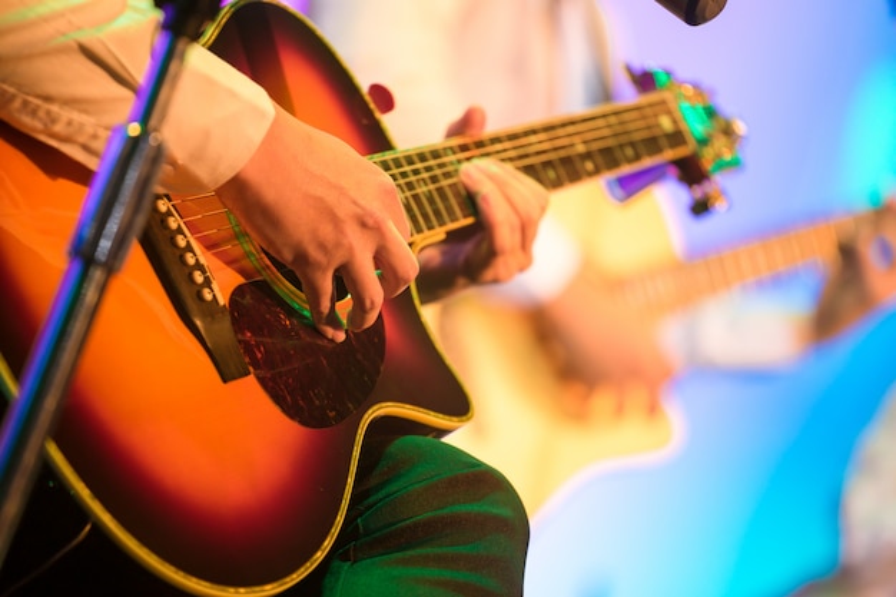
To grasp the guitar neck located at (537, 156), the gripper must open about 43 mm.
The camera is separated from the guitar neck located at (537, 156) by 1045 mm.
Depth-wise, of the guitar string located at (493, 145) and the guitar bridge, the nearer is the guitar bridge.
